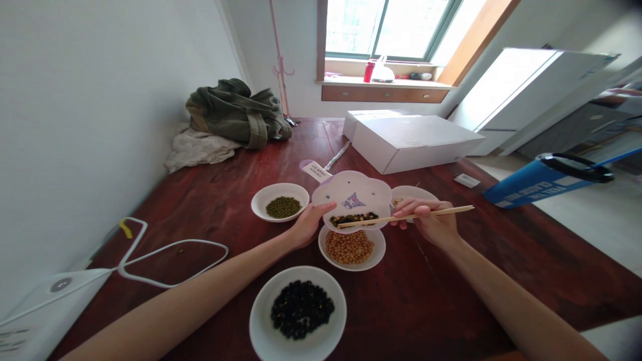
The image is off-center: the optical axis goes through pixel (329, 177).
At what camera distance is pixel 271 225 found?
0.354 meters

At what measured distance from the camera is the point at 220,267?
0.775ft

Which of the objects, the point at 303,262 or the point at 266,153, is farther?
the point at 266,153

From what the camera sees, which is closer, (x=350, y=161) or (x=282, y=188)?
(x=282, y=188)

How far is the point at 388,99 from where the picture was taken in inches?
70.27

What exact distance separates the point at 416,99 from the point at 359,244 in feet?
7.540

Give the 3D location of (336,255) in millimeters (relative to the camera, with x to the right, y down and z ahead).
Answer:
(13, 187, 287)

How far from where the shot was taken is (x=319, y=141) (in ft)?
2.105

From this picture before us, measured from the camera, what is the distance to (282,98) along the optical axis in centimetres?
141.7

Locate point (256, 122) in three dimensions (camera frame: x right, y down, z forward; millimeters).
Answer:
(-234, -238, 515)

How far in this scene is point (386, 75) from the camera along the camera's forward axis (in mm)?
1644

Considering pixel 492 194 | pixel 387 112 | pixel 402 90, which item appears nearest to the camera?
pixel 492 194

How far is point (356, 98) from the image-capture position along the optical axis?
65.13 inches

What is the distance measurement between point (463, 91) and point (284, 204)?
103.01 inches

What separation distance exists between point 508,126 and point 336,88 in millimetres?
1955

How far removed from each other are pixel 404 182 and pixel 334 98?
5.324 ft

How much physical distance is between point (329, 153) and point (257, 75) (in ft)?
4.353

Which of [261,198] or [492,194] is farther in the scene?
[492,194]

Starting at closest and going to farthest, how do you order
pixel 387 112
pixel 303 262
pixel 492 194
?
pixel 303 262 < pixel 492 194 < pixel 387 112

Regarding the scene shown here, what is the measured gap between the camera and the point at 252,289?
0.825 feet

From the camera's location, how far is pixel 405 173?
0.516 m

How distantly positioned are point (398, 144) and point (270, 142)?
451 mm

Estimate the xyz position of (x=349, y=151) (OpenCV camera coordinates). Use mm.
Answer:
(79, -133, 602)
